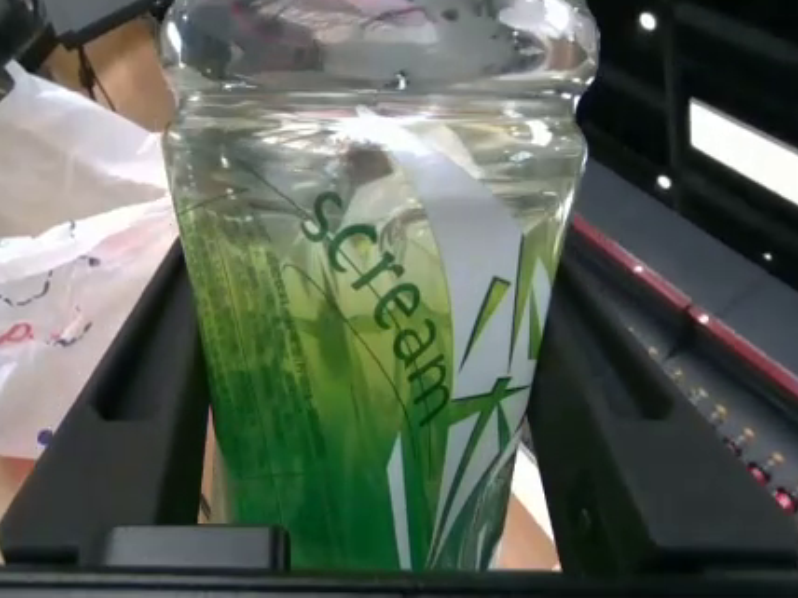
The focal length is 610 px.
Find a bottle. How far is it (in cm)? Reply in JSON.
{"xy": [377, 300], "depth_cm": 7.8}
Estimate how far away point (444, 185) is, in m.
0.075
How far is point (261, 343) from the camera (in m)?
0.084
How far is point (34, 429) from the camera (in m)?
0.267
